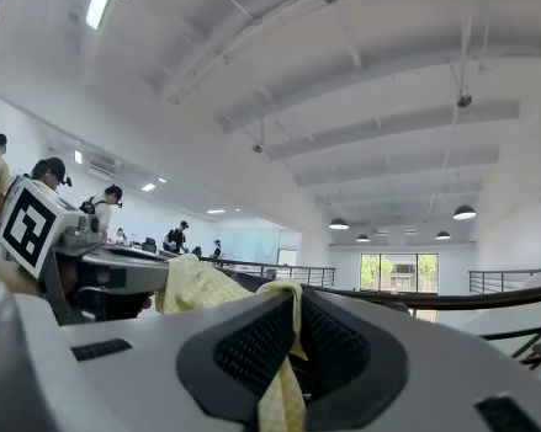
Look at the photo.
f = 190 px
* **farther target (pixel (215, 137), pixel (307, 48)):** pixel (215, 137)
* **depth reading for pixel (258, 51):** 204 centimeters
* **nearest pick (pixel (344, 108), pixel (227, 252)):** pixel (344, 108)
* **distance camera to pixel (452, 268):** 461 centimeters
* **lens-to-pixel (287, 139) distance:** 414 centimeters
